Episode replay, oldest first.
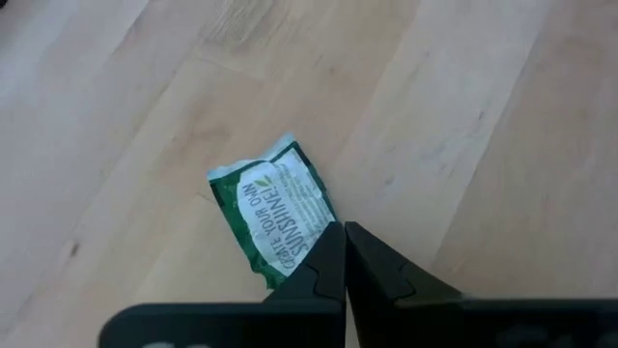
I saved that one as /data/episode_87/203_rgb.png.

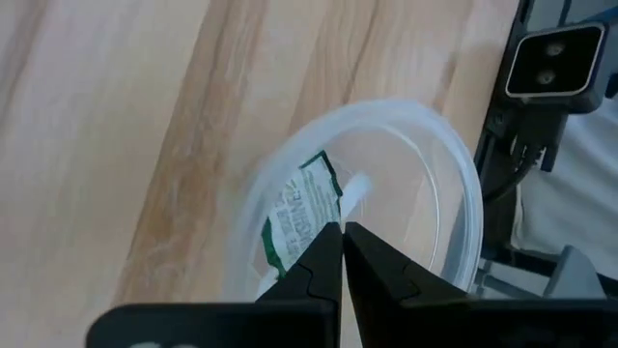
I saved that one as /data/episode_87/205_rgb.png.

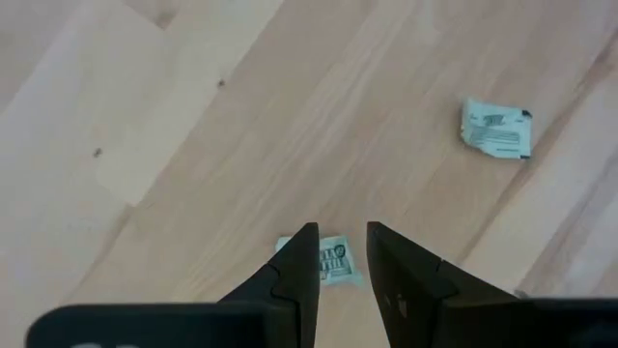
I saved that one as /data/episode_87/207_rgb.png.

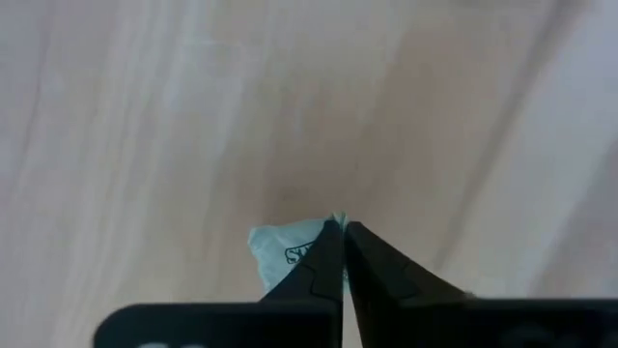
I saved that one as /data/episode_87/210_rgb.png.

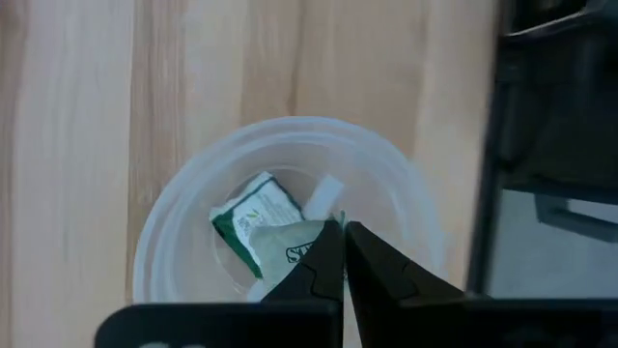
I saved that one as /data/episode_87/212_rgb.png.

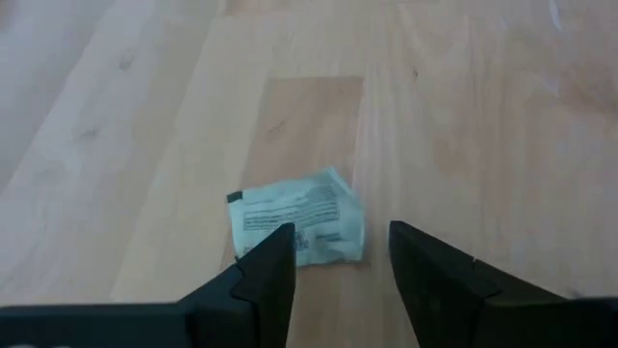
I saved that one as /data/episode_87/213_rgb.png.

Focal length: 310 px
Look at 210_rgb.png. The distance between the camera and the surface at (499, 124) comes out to 120 mm.
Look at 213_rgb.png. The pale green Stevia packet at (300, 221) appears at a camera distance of 108 mm.
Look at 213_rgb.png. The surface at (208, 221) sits 127 mm from the camera.
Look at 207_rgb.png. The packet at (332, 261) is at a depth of 196 mm.
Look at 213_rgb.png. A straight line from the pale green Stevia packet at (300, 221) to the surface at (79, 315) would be 77 mm long.
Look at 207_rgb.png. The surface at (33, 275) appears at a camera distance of 182 mm.
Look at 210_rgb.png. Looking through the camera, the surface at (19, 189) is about 114 mm away.
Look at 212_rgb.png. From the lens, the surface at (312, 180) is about 155 mm away.
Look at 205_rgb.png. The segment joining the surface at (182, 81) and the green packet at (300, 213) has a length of 68 mm.
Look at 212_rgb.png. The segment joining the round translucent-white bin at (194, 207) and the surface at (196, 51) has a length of 69 mm.
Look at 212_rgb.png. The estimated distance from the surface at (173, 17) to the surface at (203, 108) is 39 mm.
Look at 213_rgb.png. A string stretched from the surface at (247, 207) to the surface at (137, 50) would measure 136 mm.
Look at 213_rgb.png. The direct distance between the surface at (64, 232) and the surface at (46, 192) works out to 29 mm.
